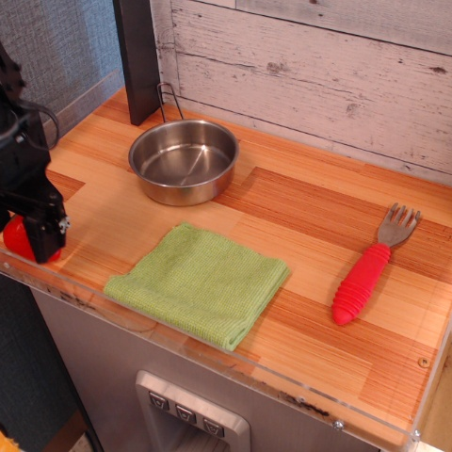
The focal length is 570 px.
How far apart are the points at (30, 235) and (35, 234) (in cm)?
0.7
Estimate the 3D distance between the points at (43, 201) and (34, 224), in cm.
2.0
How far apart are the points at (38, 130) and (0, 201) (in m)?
0.063
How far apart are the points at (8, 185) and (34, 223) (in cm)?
3.2
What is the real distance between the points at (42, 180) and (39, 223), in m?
0.032
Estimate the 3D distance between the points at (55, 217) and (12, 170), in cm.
4.3
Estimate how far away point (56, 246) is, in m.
0.440
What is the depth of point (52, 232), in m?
0.416
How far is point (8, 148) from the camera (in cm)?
38.6
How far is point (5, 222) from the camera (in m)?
0.464
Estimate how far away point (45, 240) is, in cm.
41.2
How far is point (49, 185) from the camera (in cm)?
40.2
